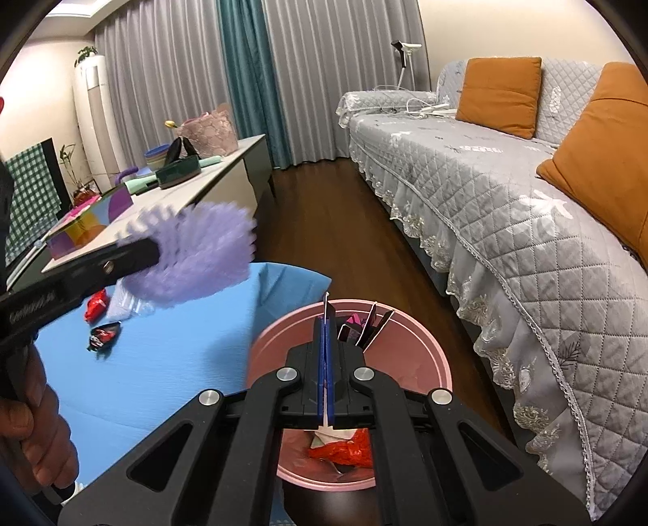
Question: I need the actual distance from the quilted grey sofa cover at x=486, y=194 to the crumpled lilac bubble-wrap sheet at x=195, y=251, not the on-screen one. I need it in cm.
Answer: 40.2 cm

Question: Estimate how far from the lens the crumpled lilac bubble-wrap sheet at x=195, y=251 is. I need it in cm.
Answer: 13.2 cm

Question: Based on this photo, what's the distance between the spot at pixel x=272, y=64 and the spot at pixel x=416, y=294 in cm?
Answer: 200.9 cm

